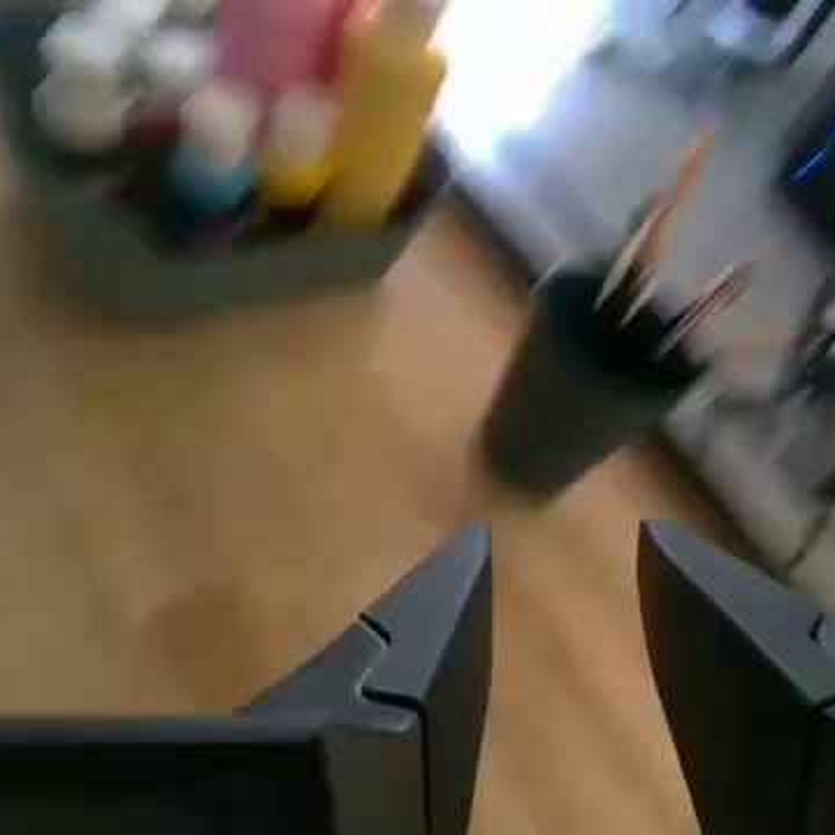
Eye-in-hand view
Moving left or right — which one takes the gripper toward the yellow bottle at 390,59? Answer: left
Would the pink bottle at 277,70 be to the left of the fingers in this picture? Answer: yes
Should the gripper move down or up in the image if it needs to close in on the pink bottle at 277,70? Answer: up
